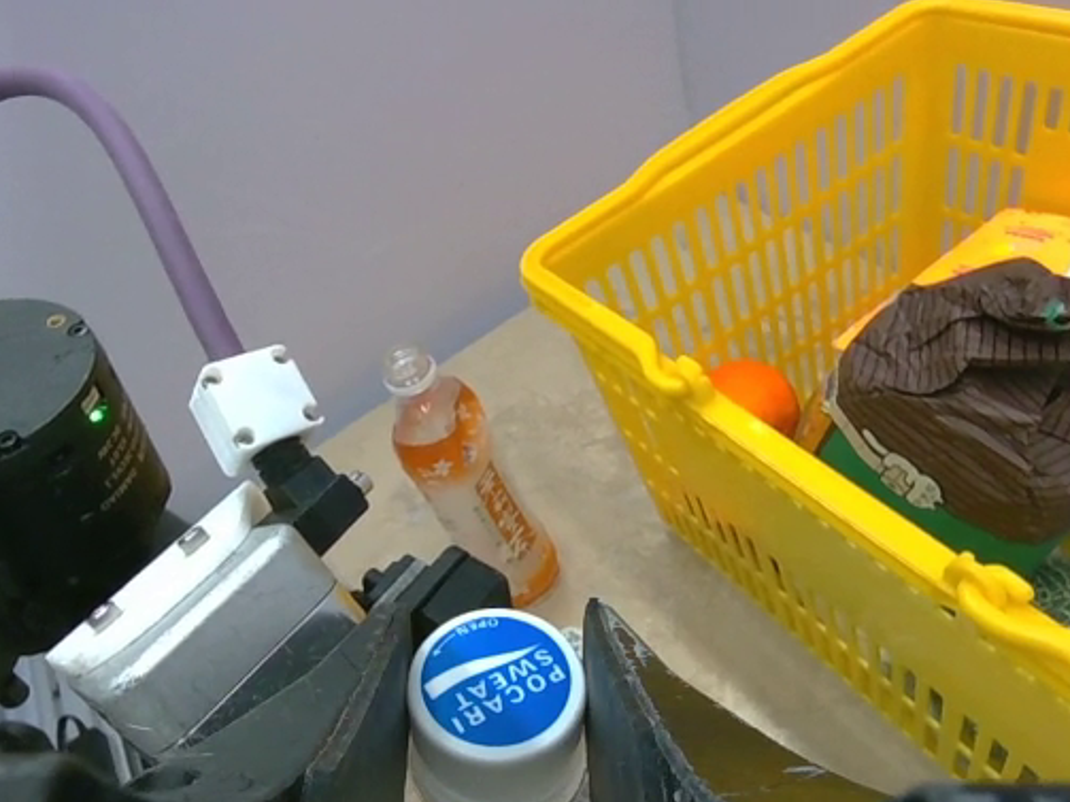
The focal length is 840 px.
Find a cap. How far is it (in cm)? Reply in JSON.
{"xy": [496, 677], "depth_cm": 13.2}
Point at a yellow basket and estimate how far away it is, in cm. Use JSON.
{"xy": [798, 207], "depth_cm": 52.2}
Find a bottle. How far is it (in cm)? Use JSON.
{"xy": [443, 447], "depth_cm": 48.6}
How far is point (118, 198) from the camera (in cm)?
62.1
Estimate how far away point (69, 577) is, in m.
0.21
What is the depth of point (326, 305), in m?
0.75
